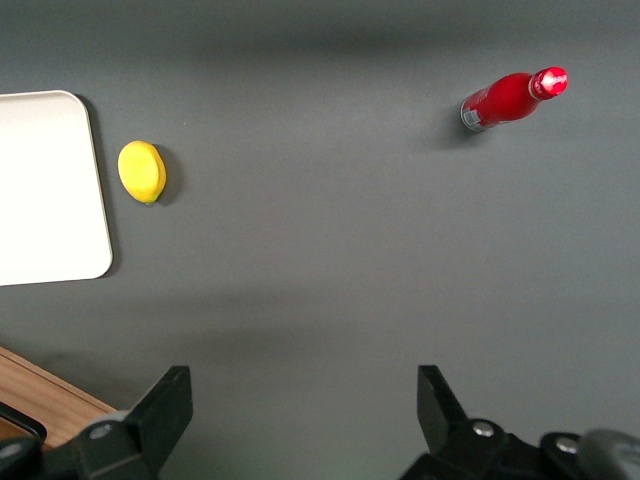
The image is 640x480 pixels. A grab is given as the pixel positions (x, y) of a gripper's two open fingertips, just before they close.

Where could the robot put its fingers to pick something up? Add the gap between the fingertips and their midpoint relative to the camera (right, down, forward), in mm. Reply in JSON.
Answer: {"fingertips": [[117, 174], [172, 152]], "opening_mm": 88, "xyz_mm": [-257, -110, 549]}

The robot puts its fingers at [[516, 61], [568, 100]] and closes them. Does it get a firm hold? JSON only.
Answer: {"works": true}

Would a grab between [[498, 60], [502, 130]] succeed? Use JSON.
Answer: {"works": false, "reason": "misses"}

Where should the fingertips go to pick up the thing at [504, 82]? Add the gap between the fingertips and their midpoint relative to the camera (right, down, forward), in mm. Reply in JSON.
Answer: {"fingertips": [[518, 71], [546, 112]], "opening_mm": 53, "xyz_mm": [220, -157, 404]}

